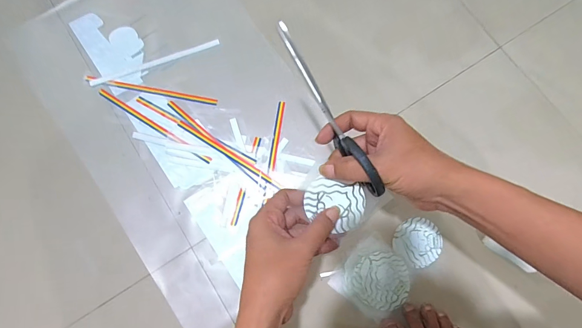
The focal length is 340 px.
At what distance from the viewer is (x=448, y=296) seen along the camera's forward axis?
1.586ft

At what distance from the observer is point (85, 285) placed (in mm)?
503

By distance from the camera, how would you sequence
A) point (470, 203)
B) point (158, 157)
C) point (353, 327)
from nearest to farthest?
1. point (470, 203)
2. point (353, 327)
3. point (158, 157)

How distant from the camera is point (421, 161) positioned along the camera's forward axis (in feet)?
1.08

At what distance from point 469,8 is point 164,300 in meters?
0.68

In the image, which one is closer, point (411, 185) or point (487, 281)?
point (411, 185)

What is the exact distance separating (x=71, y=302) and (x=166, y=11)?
0.48 metres

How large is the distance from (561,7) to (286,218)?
23.79 inches

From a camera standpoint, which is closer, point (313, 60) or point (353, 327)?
point (353, 327)

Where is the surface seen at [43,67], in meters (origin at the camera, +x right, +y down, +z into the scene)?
(-0.419, -0.163, 0.574)

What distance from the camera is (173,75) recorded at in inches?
22.02

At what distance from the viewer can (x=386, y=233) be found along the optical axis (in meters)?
0.50

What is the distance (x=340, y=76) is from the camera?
1.893 feet

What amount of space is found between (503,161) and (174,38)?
0.57 m

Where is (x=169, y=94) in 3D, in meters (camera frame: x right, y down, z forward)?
(-0.199, -0.114, 0.554)

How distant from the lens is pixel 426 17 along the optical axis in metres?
0.58

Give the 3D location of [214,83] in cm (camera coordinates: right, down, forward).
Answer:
(-12.5, -13.1, 55.6)

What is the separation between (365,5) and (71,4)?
527 mm

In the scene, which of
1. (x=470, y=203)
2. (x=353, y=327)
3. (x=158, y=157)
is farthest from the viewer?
(x=158, y=157)

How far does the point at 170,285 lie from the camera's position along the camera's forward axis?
0.49m

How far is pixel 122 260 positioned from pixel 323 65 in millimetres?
464

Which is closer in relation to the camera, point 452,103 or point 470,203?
point 470,203

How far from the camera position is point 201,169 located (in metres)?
0.53
